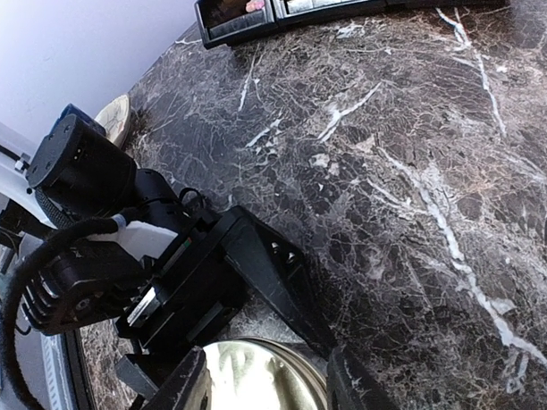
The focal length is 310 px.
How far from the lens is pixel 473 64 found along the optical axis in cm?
18.3

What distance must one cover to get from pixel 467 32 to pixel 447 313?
0.736 feet

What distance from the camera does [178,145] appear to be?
33.8 cm

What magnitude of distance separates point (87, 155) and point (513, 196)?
0.840ft

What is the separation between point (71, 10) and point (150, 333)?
617 millimetres

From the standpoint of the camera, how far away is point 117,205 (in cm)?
18.9

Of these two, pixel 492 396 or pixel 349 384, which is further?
pixel 492 396

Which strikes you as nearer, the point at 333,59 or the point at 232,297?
the point at 232,297

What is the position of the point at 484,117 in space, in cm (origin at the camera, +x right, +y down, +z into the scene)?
(14.1, -5.8, 16.6)

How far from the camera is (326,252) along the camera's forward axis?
0.190 m

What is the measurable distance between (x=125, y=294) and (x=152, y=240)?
38 millimetres

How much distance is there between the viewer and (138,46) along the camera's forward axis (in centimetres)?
54.5

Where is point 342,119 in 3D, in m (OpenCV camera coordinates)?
(0.054, -0.066, 0.228)

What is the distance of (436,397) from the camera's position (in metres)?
0.120

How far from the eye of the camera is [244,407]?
9.9 centimetres

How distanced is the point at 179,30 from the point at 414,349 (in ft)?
2.259

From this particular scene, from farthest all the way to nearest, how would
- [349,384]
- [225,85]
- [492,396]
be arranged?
[225,85], [492,396], [349,384]

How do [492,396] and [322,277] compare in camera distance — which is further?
[322,277]

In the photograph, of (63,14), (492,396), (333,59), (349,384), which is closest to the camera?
(349,384)

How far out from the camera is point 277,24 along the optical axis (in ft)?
0.970

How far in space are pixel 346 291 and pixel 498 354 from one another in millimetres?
95

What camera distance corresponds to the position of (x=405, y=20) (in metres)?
0.237

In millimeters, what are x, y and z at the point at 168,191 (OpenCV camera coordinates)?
(-79, -10, 223)
